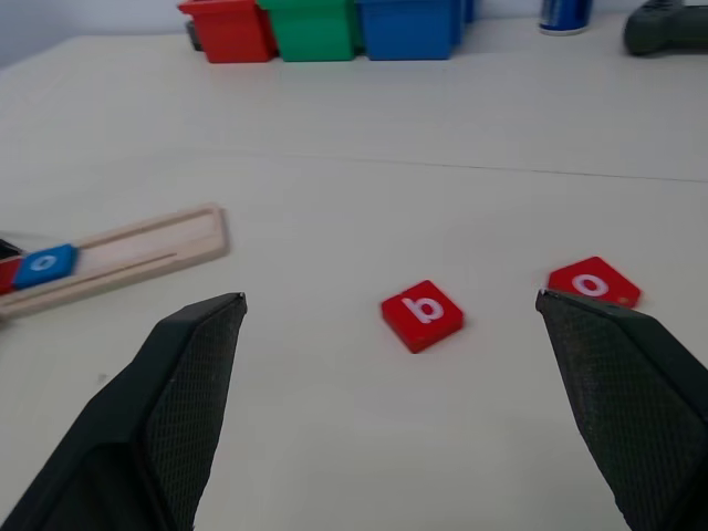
**Question:** What depth does the camera see the spot at [215, 243] at?
**Answer:** About 278 mm.

**Question:** What depth does the camera see the spot at [238, 211] at?
**Answer:** About 311 mm.

**Question:** What depth does the camera see the spot at [437, 49] at?
**Answer:** About 487 mm.

**Question:** What depth does the camera see the spot at [382, 164] at?
**Answer:** About 335 mm.

**Question:** What depth does the camera see the spot at [668, 370] at?
**Answer:** About 64 mm.

**Question:** What depth does the camera see the spot at [564, 173] at?
**Answer:** About 300 mm.

**Question:** Tell me how far into the scene the spot at [667, 433] sits, measured from the camera.
**Answer:** About 62 mm.

